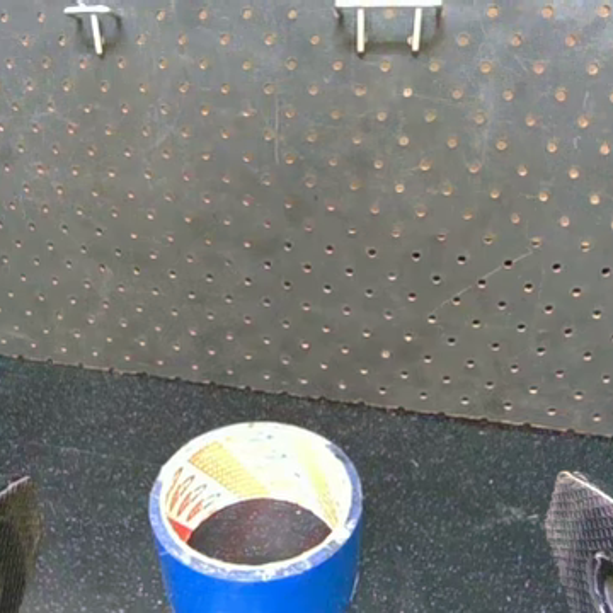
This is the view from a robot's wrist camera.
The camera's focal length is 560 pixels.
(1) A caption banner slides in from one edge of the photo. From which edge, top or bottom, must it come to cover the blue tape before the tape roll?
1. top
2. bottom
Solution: 2
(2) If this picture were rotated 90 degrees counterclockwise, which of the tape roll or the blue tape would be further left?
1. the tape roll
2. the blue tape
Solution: 1
